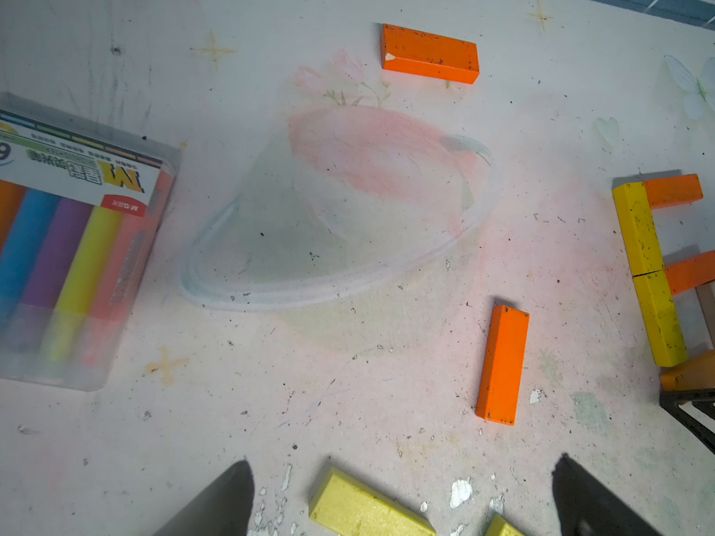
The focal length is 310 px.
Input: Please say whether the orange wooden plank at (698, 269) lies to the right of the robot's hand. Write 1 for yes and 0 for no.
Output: 1
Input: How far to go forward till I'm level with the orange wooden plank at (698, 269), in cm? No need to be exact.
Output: 24 cm forward.
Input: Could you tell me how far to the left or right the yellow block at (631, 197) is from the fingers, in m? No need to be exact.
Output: Roughly 0.23 m to the right for the yellow block at (631, 197).
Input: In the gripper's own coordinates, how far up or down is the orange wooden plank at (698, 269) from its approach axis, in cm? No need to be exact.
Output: The up/down move of the end effector in its own frame that lines it up with the orange wooden plank at (698, 269) is 4 cm down.
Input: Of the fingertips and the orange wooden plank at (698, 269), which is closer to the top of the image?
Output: The orange wooden plank at (698, 269) is nearer the top of the image than the fingertips.
